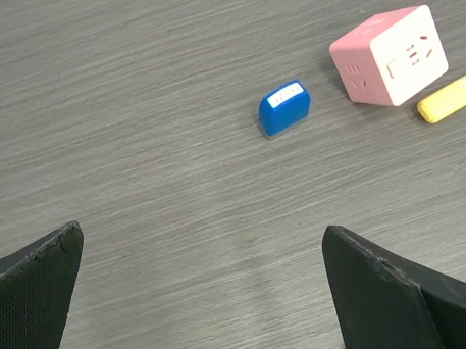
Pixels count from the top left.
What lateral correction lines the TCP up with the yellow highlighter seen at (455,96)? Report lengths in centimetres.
right 21.4
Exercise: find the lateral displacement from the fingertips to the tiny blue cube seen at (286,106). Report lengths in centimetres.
right 6.3
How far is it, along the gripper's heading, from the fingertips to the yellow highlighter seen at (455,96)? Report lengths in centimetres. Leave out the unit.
19.4
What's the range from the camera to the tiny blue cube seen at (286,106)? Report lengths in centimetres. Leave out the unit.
32.9
